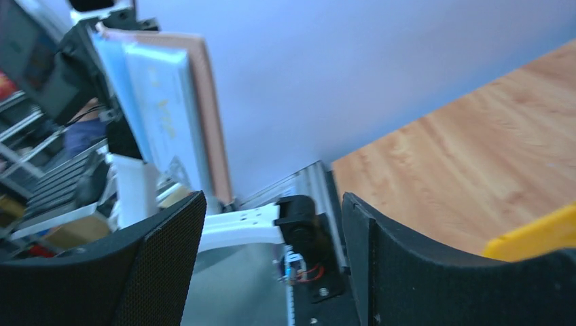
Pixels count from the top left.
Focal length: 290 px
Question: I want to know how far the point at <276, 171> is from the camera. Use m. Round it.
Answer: Approximately 0.86 meters.

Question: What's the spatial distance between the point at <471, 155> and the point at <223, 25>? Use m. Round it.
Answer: The distance is about 0.58 meters.

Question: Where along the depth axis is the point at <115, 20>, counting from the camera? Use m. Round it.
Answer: I'd estimate 0.28 meters.

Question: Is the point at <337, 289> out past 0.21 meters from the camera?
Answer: Yep

